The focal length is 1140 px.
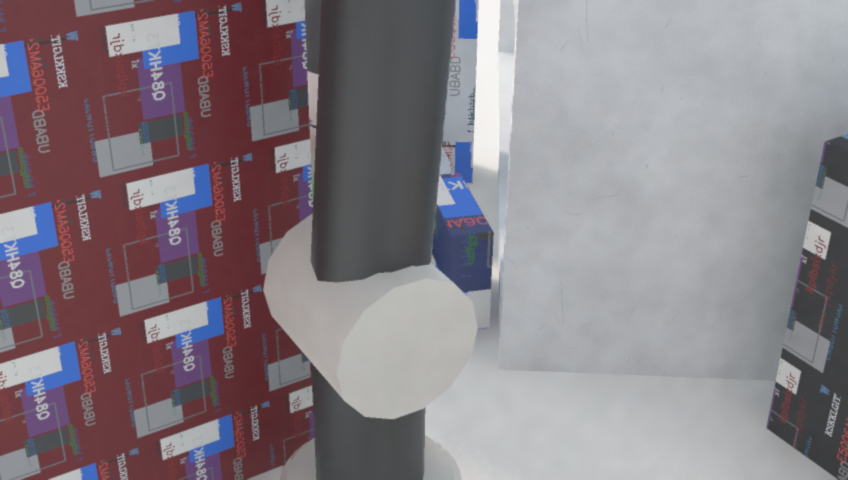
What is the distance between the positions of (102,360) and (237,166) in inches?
4.19

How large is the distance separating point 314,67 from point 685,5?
0.747 ft

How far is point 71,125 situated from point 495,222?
42.8 cm

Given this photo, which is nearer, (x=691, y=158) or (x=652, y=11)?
(x=652, y=11)

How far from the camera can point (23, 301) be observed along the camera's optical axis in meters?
0.478

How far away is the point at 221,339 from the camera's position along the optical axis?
544 mm

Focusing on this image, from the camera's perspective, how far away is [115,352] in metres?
0.514

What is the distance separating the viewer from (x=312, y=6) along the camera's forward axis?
2.183 feet

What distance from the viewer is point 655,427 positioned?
633mm

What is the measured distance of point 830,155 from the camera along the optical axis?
0.545m

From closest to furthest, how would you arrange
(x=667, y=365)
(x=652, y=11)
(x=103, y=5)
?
1. (x=103, y=5)
2. (x=652, y=11)
3. (x=667, y=365)

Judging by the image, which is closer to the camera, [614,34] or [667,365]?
[614,34]

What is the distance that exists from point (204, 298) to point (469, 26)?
374 mm

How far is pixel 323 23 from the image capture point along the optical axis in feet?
1.416

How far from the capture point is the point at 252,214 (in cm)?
52.2

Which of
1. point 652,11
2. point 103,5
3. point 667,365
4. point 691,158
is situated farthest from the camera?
point 667,365

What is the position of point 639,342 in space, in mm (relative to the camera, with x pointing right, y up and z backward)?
(125, -60, -664)

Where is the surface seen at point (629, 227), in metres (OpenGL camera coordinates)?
(0.113, 0.007, -0.627)

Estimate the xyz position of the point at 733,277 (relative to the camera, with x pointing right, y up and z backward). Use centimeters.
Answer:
(17.3, -2.1, -63.9)

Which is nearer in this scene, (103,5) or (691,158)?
(103,5)

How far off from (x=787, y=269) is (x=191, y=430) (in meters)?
0.334

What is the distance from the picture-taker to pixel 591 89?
588mm
